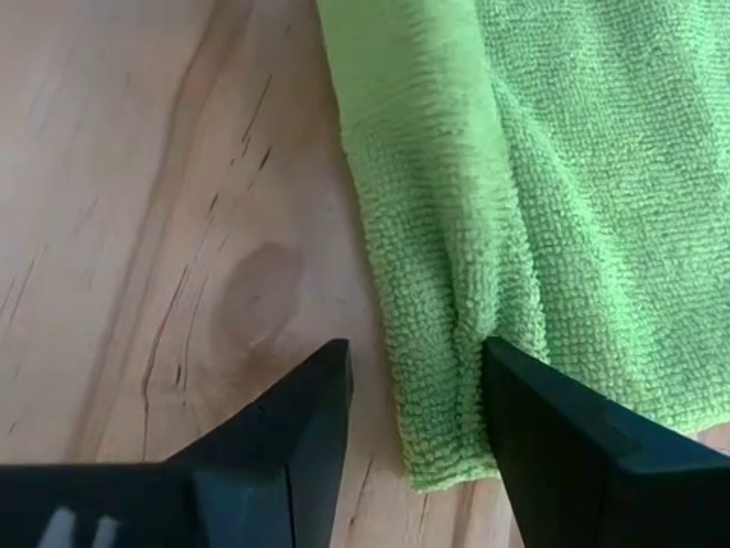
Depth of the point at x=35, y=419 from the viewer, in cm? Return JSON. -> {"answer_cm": 9.3}
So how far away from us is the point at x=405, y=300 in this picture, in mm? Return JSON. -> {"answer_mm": 105}
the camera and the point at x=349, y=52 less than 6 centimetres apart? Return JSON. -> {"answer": false}
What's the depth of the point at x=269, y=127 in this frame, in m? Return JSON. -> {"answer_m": 0.112}
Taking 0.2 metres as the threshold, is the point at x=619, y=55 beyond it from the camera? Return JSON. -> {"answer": false}
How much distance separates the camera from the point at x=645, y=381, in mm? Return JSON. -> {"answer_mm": 107}
